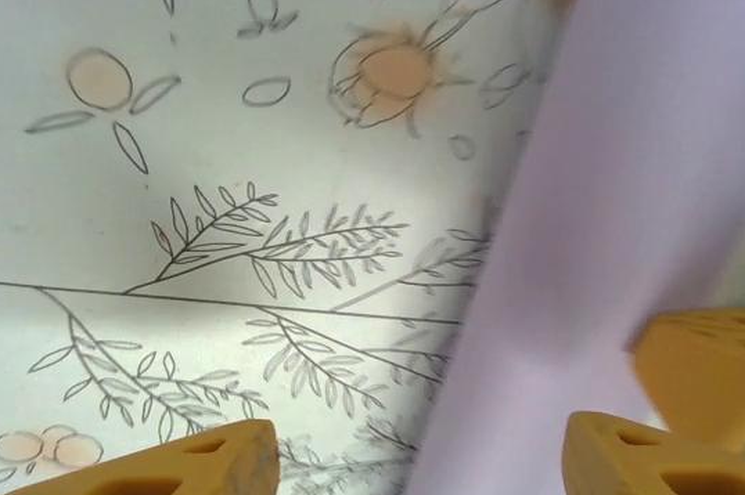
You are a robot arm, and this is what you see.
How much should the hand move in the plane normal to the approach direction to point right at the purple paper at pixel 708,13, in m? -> 0.061 m to the right, 0.066 m up
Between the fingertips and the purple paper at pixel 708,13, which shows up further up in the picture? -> the purple paper at pixel 708,13
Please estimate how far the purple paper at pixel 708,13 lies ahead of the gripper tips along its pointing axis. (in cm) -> 5.6 cm
